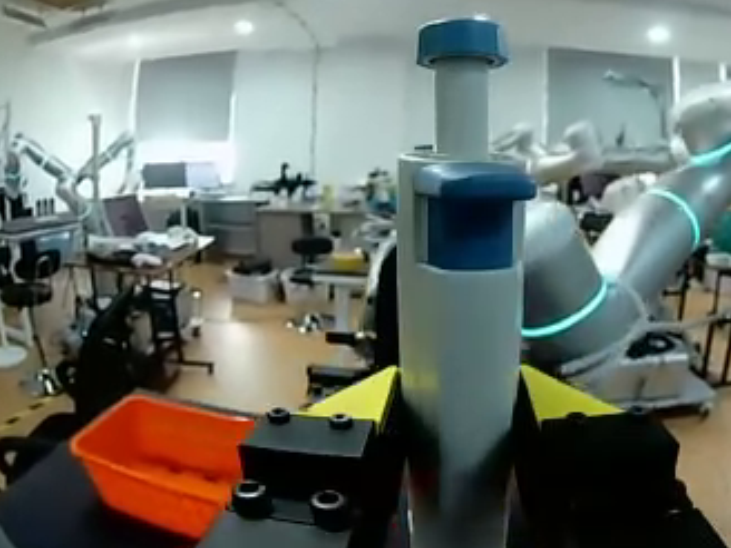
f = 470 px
Operator: Work out how far the spot at pixel column 206, row 295 is from the camera's viewpoint.
A) 7.15 m B) 4.01 m
Robot: B)
Operator: Along the viewing direction, how far away is the spot at pixel column 221, row 357?
A) 2.78 m B) 1.87 m
Robot: A)
Operator: Quick one: the spot at pixel column 70, row 333 or the spot at pixel column 96, row 5, which is farther out from the camera?
A) the spot at pixel column 96, row 5 B) the spot at pixel column 70, row 333
Robot: A)
Operator: Distance of the spot at pixel column 141, row 43 from camera < 7.8 m?
A) Yes B) No
Robot: A)
Operator: Camera-to-spot at pixel column 179, row 94 range?
A) 10.01 m B) 5.46 m
Robot: B)
